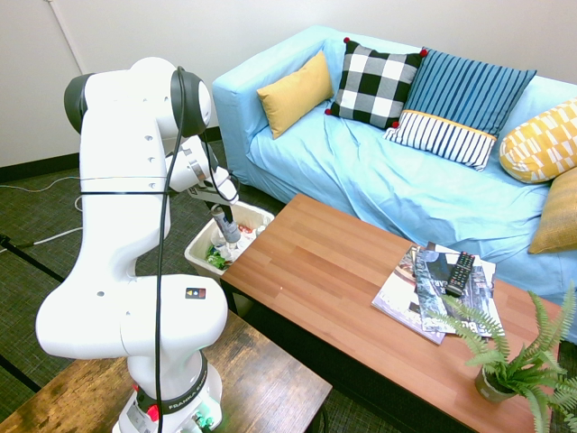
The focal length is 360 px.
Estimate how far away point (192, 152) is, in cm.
92.6
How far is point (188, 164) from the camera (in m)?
0.92
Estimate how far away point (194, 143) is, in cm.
94.3
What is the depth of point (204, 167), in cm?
93.4
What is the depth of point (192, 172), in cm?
92.6
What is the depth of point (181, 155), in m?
0.93
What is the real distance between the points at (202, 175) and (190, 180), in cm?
3.4
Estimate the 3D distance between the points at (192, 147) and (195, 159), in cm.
3.7
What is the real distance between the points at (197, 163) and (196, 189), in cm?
22.6
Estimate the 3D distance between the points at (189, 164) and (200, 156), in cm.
3.5
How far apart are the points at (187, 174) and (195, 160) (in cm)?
4.2
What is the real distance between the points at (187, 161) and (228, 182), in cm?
16.7
